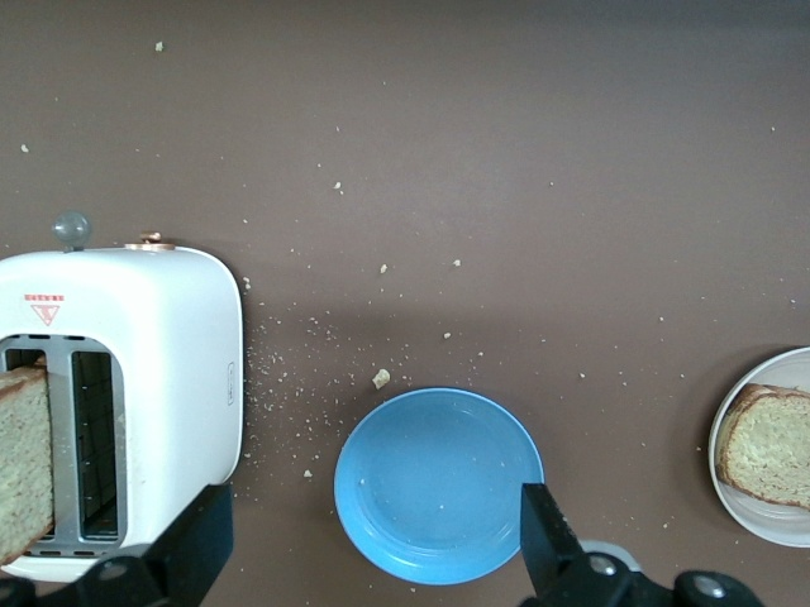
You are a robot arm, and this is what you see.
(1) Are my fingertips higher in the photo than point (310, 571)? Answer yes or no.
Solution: Yes.
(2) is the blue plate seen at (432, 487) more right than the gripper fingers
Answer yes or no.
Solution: Yes.
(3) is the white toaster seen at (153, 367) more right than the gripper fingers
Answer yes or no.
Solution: No.
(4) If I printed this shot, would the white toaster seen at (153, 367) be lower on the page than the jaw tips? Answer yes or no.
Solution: No.
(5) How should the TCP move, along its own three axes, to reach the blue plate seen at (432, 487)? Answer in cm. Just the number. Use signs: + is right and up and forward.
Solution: 3, -14, 30
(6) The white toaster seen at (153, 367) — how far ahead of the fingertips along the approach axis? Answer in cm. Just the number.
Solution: 15
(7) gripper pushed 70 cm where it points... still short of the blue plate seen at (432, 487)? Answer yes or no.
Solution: No.
